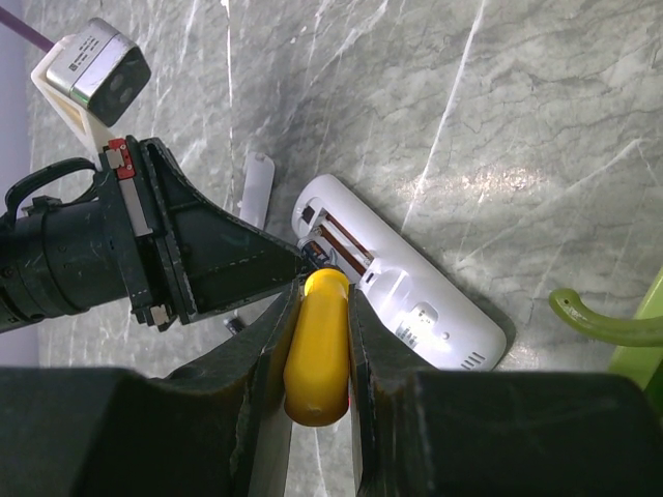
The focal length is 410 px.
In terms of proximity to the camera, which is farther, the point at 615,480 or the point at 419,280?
the point at 419,280

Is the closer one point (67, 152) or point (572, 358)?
point (572, 358)

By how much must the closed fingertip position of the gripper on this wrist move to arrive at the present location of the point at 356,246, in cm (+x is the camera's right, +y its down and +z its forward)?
(1.5, -1.8, 7.9)

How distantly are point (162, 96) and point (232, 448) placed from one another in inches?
15.22

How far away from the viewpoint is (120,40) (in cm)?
20.4

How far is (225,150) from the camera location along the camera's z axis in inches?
12.60

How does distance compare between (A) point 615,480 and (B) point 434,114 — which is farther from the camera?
(B) point 434,114

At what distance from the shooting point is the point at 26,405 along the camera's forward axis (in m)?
0.032

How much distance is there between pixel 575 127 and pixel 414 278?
98 millimetres

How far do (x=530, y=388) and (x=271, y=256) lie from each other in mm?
198

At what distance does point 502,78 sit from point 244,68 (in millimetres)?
193

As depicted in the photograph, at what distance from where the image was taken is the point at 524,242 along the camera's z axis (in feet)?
0.612

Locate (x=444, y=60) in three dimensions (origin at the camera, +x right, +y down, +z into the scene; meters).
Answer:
(0.054, -0.095, 0.207)

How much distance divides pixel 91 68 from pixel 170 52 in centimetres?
18.9

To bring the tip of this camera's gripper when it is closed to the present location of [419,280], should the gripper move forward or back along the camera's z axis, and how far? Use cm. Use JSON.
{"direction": "forward", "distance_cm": 5.8}

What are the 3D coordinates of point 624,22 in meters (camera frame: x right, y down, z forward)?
(0.113, -0.089, 0.160)

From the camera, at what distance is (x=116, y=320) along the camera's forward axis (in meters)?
0.455

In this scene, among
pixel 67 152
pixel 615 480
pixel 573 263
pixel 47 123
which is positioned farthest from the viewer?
pixel 47 123

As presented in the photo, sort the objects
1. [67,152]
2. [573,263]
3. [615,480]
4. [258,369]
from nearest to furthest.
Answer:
[615,480]
[258,369]
[573,263]
[67,152]

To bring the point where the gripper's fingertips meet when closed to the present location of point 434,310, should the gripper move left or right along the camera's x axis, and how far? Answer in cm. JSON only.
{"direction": "right", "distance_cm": 5.3}

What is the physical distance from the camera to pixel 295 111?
0.893 ft

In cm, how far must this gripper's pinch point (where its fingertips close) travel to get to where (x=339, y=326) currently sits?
3.1

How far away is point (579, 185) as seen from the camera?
172mm

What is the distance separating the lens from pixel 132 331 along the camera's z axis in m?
0.432

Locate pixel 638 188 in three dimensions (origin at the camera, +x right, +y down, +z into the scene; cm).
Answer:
(11.8, -2.3, 15.9)

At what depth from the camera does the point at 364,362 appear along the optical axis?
0.277ft

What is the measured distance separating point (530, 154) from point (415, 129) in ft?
0.201
